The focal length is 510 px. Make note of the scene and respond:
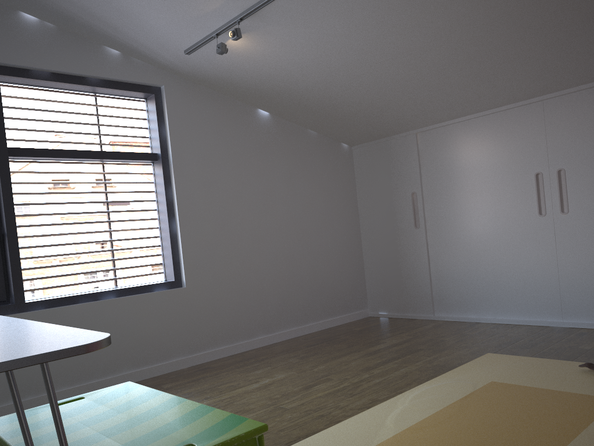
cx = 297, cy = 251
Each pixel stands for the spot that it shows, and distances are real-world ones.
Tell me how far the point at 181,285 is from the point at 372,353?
1.53 meters

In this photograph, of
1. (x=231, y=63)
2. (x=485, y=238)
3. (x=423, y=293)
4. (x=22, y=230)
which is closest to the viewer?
(x=22, y=230)

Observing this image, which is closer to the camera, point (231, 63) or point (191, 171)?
point (231, 63)

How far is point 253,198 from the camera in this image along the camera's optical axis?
4387 millimetres

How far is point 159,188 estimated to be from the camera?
12.9 feet

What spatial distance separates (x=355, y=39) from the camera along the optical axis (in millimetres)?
3280

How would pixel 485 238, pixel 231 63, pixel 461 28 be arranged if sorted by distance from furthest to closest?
1. pixel 485 238
2. pixel 231 63
3. pixel 461 28

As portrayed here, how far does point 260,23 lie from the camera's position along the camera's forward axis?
3170 millimetres

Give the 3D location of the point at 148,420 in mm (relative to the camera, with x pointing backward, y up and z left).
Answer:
(-1428, -470, 414)

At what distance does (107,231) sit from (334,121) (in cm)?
220

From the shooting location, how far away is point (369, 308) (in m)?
5.33

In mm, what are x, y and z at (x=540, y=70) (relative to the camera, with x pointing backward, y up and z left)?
(-3506, 1232, -1661)

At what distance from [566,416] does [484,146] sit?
2642 mm

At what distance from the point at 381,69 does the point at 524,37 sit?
94cm

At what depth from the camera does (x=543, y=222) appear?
399 centimetres

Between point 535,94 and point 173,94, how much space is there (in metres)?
2.74

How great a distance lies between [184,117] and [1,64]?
125 cm

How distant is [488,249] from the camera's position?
4.34 m

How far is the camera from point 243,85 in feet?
13.3

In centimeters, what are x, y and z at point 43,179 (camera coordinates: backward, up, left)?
(-342, 48, 169)

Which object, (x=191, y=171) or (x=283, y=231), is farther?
(x=283, y=231)

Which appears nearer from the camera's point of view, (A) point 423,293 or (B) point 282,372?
(B) point 282,372

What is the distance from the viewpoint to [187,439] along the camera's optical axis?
4.11 feet
